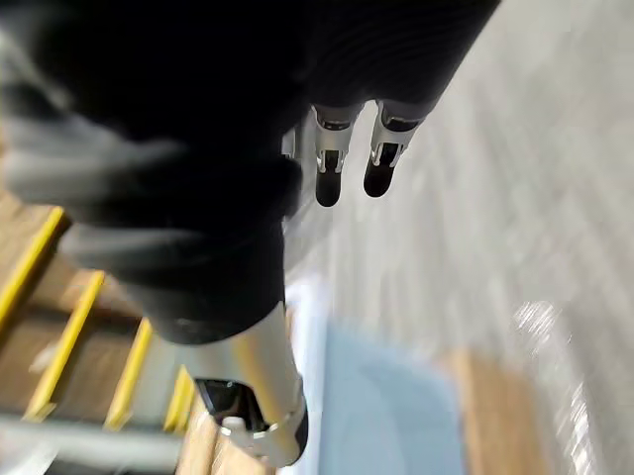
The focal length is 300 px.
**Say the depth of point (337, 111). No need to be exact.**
10 centimetres

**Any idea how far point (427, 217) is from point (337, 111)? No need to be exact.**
78 centimetres

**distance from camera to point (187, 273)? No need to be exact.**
8 centimetres

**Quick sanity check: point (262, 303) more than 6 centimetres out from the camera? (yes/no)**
yes

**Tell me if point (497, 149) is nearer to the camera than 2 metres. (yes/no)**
yes

